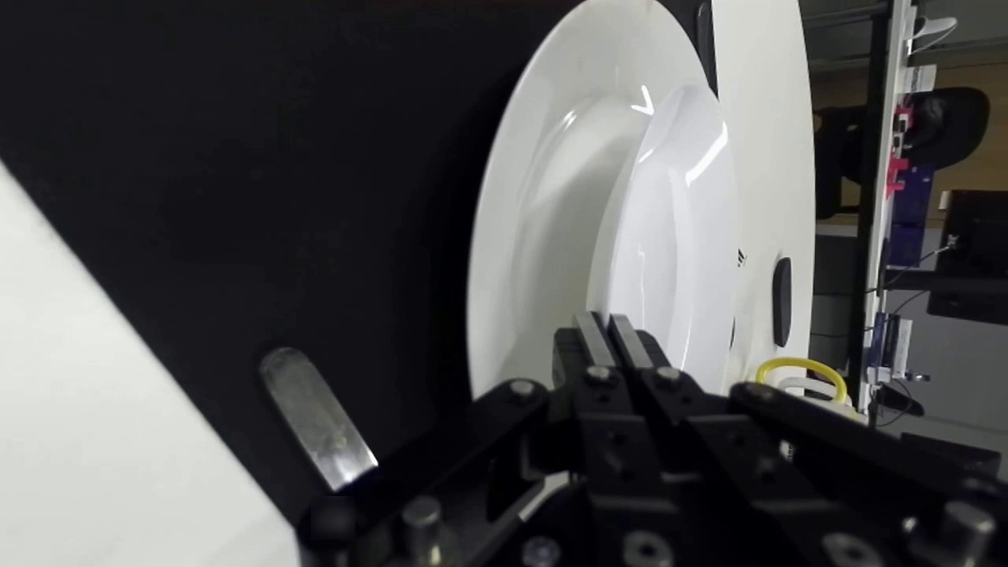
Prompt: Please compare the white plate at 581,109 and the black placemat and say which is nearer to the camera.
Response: black placemat

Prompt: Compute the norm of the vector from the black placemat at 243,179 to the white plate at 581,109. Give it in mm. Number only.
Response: 136

